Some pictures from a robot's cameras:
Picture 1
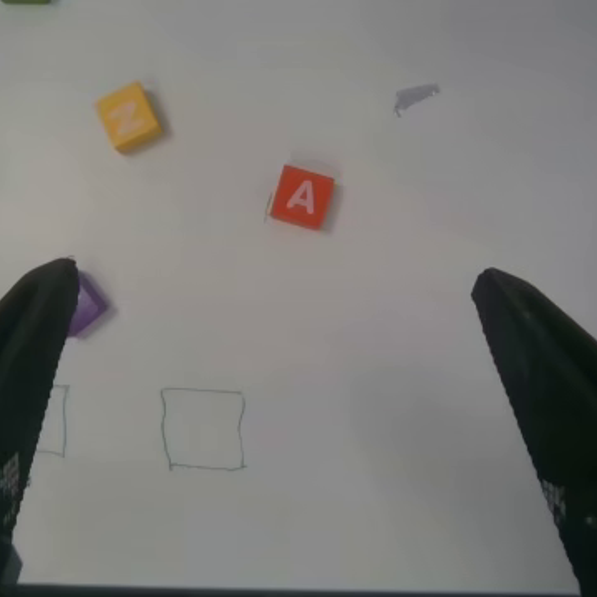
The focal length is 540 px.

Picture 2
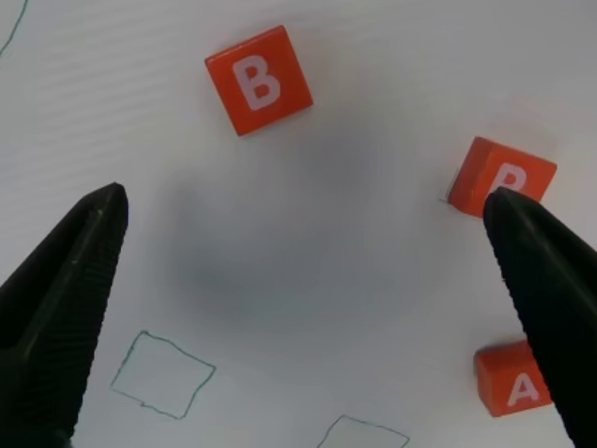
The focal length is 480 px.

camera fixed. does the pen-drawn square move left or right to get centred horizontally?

Right

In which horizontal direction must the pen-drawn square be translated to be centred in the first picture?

Right

